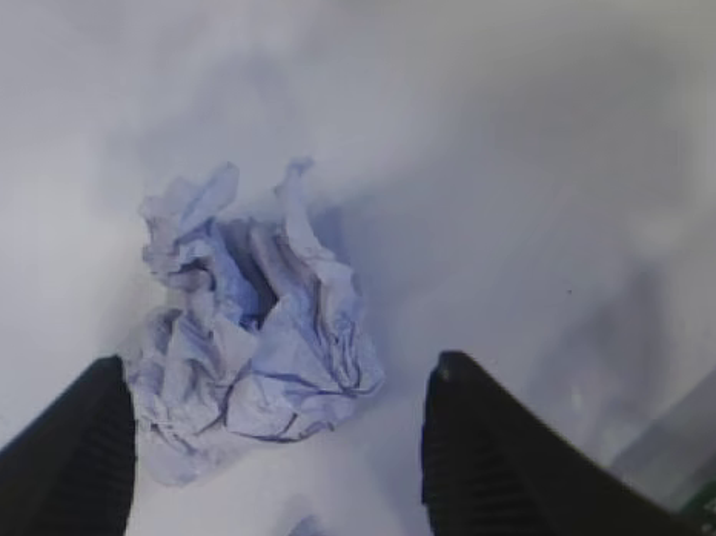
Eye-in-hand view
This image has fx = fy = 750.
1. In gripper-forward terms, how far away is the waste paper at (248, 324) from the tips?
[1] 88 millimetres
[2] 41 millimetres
2
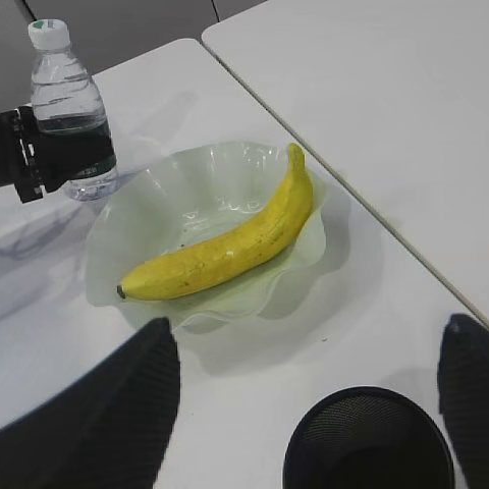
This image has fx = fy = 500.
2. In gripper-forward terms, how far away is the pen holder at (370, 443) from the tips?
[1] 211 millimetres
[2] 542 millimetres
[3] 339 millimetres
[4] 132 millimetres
4
